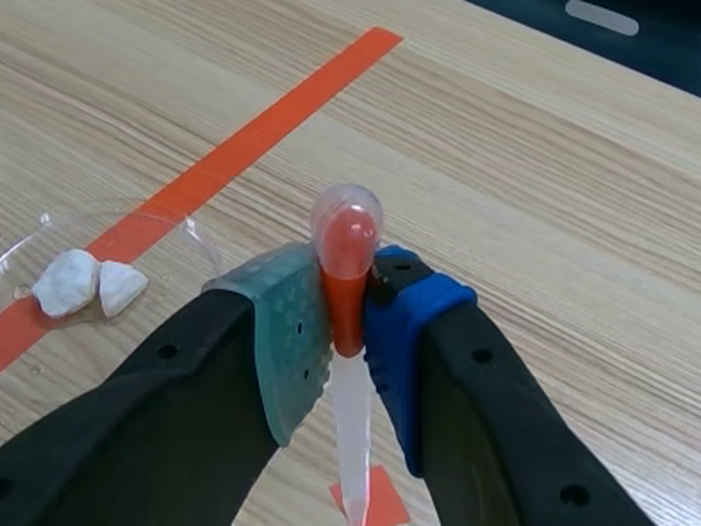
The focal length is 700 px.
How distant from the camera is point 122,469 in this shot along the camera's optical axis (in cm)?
7.3

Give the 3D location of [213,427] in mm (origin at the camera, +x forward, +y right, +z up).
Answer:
(92, -17, -21)

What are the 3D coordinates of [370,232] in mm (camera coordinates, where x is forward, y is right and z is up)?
(114, 3, 5)

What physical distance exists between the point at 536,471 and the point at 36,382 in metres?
0.224

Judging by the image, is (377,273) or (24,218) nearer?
(377,273)

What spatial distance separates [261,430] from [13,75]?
318 mm

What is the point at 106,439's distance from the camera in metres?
0.072

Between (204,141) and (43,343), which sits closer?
(43,343)

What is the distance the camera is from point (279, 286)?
10.7 cm

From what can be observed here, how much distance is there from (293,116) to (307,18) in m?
0.088

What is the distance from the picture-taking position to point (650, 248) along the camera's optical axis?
308 millimetres

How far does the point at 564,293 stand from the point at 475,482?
226mm

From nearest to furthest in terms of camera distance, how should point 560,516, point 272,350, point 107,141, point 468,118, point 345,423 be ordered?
point 560,516 < point 272,350 < point 345,423 < point 107,141 < point 468,118

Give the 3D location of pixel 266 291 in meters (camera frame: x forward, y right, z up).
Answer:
(0.104, -0.012, -0.004)

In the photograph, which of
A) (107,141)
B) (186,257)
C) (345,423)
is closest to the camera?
(345,423)

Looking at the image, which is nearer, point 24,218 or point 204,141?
point 24,218

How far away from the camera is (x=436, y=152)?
13.43 inches

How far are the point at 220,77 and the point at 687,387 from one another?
10.54 inches

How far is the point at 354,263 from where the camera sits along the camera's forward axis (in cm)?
11.7

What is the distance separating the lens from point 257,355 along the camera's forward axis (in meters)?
0.102

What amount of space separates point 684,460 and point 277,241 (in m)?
0.180

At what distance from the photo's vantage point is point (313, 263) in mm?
117

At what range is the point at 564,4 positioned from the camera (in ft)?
3.217
